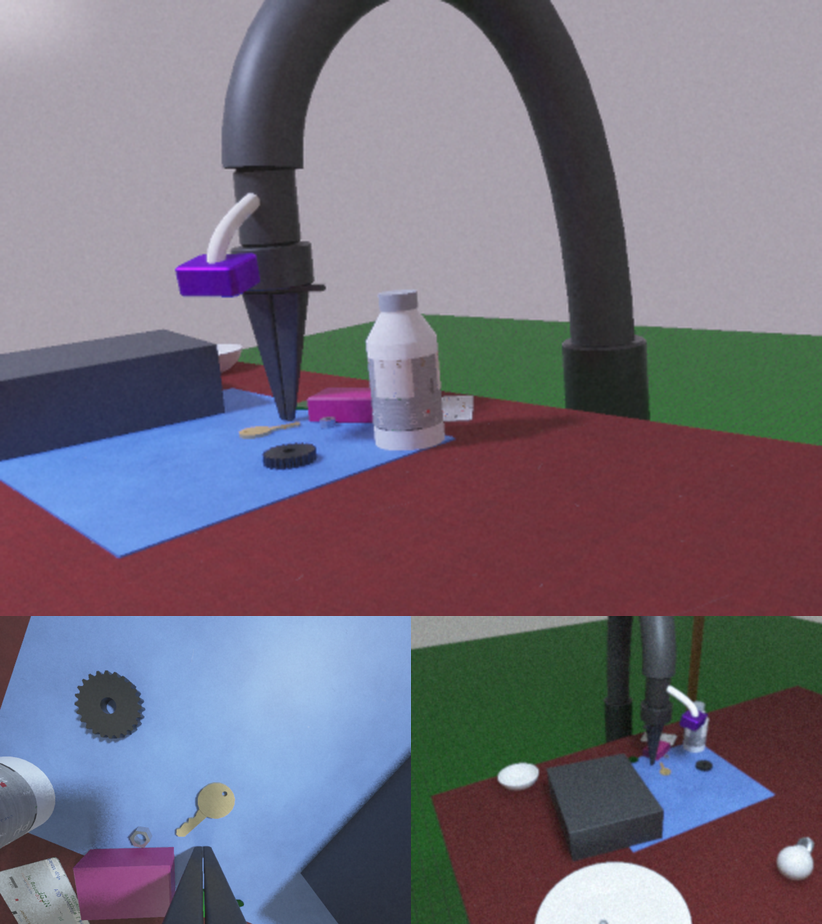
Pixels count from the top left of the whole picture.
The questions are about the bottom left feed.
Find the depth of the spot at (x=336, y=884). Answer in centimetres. 12.3 centimetres.
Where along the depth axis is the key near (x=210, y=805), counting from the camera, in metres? 0.132 metres.
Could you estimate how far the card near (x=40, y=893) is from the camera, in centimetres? 14.5 centimetres.
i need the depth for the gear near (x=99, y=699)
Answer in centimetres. 11.0 centimetres.
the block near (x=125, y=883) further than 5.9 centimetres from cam Yes.
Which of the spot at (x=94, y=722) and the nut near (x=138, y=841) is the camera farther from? The nut near (x=138, y=841).
